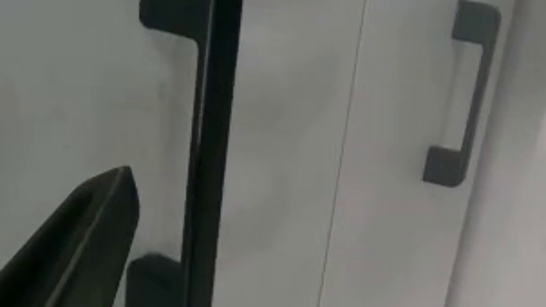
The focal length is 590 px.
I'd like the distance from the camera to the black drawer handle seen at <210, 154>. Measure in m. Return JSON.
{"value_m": 0.146}
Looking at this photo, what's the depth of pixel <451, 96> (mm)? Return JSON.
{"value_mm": 306}
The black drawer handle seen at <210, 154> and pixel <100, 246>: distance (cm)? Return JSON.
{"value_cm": 4.7}
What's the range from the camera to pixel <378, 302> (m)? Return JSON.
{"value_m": 0.299}
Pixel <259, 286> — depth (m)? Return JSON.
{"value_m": 0.207}
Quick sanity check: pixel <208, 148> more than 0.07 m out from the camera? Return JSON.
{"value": true}
